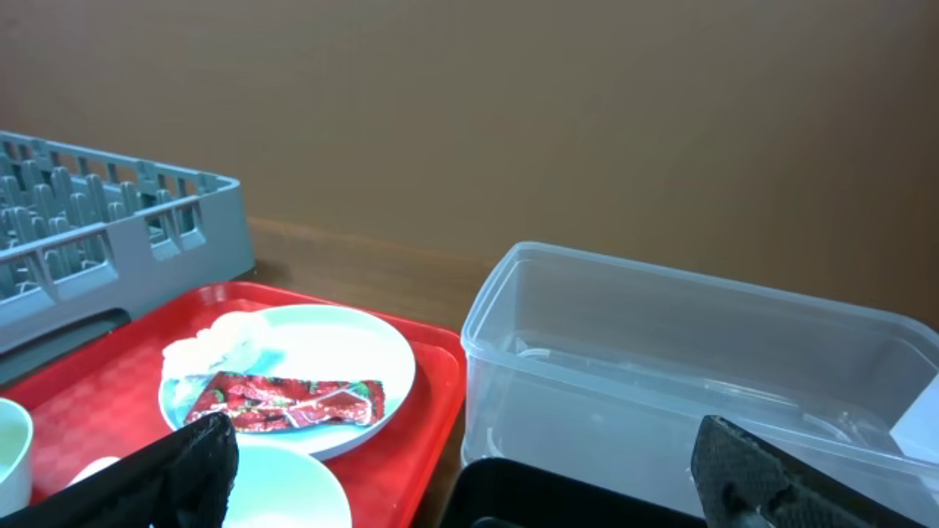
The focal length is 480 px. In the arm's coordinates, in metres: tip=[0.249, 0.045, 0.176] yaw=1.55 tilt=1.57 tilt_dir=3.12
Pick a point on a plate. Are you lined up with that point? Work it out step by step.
Plate: pixel (327, 343)
Where the gripper would land, going straight down: below the picture
Offset right in the picture ≈ -0.108 m
Offset up in the picture ≈ 0.282 m
Picture right, in the arm's axes = (cos(yaw), sin(yaw)) = (cos(1.55), sin(1.55)) = (0.021, 1.000)
Picture up, in the arm's axes = (-sin(yaw), cos(yaw)) = (-1.000, 0.021)
Move = offset right · picture right + offset up · picture up = -0.108 · (0.021, 1.000) + 0.282 · (-1.000, 0.021) = (-0.284, -0.102) m
New position = tip + move = (0.249, 0.045) + (-0.284, -0.102) = (-0.035, -0.057) m
Distance to move = √((-0.284)² + (-0.102)²) = 0.302 m
Lined up (within 0.02 m)? 0.302 ≥ 0.02, so no
